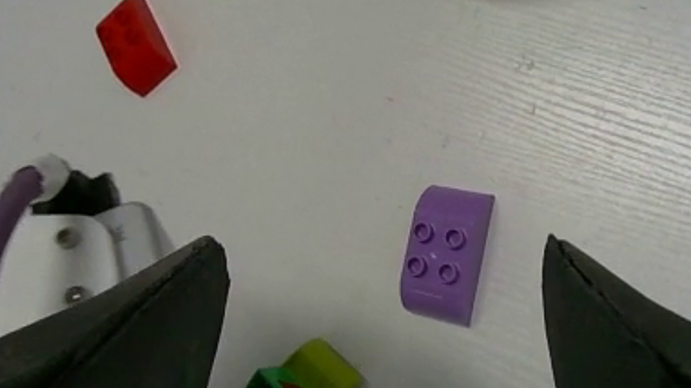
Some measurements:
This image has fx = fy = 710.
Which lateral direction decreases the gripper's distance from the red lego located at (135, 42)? left
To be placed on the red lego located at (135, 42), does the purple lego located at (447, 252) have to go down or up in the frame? up
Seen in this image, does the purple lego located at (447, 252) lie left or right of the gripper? right
